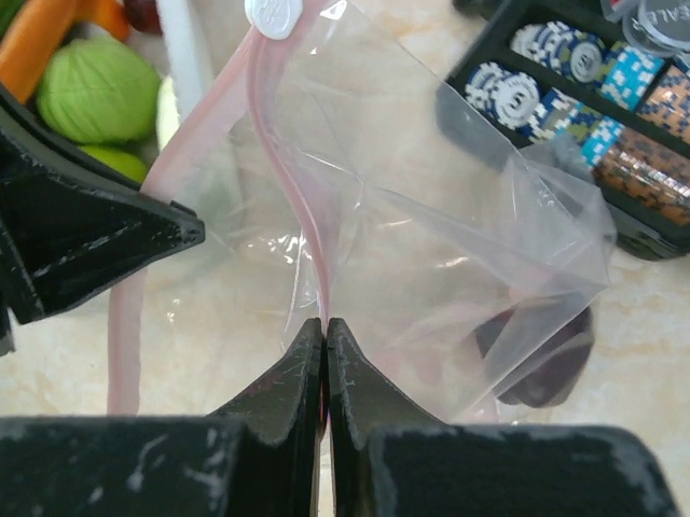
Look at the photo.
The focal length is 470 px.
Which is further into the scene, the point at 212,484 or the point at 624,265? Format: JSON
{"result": "point at 624,265"}
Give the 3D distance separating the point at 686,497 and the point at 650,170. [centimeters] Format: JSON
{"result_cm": 22.8}
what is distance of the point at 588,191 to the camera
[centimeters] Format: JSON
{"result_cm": 32.2}
